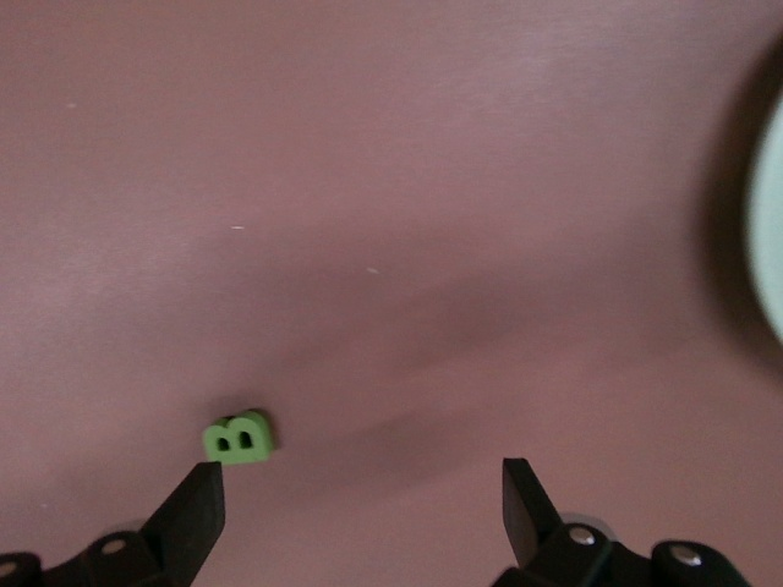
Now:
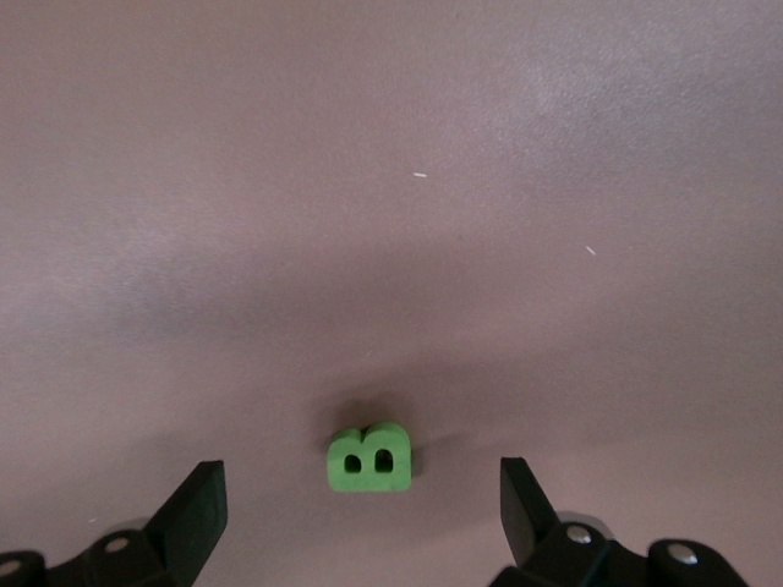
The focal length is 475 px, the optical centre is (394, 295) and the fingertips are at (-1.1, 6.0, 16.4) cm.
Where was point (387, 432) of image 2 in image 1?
[245, 418]
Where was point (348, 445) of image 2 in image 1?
[216, 430]
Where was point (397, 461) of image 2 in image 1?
[254, 440]
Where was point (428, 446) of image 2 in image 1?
[282, 427]
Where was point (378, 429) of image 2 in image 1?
[238, 416]
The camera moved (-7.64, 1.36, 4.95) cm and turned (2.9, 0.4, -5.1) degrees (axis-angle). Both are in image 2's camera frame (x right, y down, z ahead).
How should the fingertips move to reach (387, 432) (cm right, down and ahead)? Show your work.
Match in image 1: (245, 418)
Lens distortion: small
With the camera's turn undone = (245, 418) rotated by (-2.9, -0.4, 5.1) degrees = (228, 430)
Disparity in x = 228 − 387 = -159 px
Pixels from centre = 228 − 394 = -166 px
Depth = (focal length × move right − pixels from centre × move ahead) ÷ disparity = (475 × (-7.64) − (-166) × 4.95) ÷ (-159) = (-3629 − (-821.7)) ÷ (-159) = -2807.3 ÷ (-159) = 17.7 cm
Right of the camera = (x − centre x) × depth ÷ focal length = (387 − 394) × 17.7 ÷ 475 = -0.3 cm
Down from the camera = (y − centre y) × depth ÷ focal length = (432 − 295) × 17.7 ÷ 475 = 5.1 cm
From the fingertips = (right, down, depth) − fingertips = (-0.3, 5.1, 17.7) − (-1.1, 6.0, 16.4) = (0.8, -0.9, 1.3) cm
Between the fingers? maybe
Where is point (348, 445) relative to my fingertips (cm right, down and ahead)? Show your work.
Match in image 1: (216, 430)
Lens distortion: small
With the camera's turn undone = (216, 430) rotated by (-2.9, -0.4, 5.1) degrees = (197, 440)
Disparity in x = 197 − 348 = -151 px
Pixels from centre = 197 − 394 = -197 px
Depth = (focal length × move right − pixels from centre × move ahead) ÷ disparity = (475 × (-7.64) − (-197) × 4.95) ÷ (-151) = (-3629 − (-975.15)) ÷ (-151) = -2653.85 ÷ (-151) = 17.6 cm
Right of the camera = (x − centre x) × depth ÷ focal length = (348 − 394) × 17.6 ÷ 475 = -1.7 cm
Down from the camera = (y − centre y) × depth ÷ focal length = (445 − 295) × 17.6 ÷ 475 = 5.6 cm
From the fingertips = (right, down, depth) − fingertips = (-1.7, 5.6, 17.6) − (-1.1, 6.0, 16.4) = (-0.6, -0.4, 1.2) cm
Between the fingers? maybe
